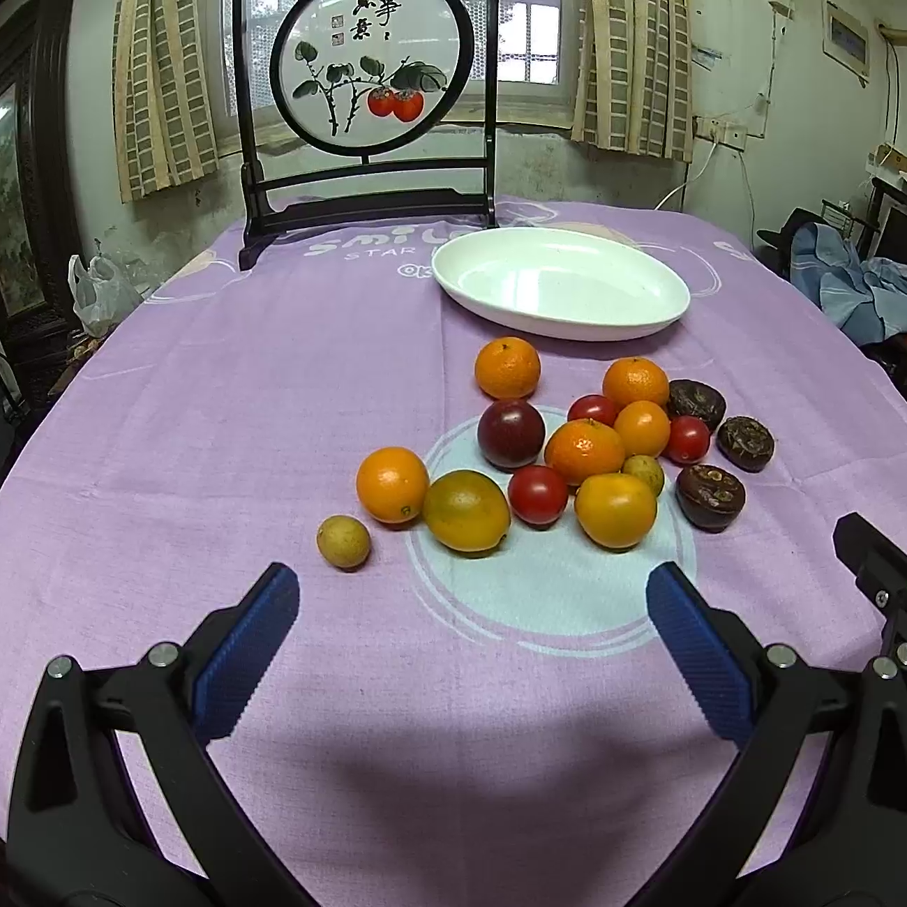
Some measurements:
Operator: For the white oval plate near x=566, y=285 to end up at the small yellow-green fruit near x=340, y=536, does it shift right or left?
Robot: left
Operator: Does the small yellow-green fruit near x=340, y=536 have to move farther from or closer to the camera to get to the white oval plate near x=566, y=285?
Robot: farther
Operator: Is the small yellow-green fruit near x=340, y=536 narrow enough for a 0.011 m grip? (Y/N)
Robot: N
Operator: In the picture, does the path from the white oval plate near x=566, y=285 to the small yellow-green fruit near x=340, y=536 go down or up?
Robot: down
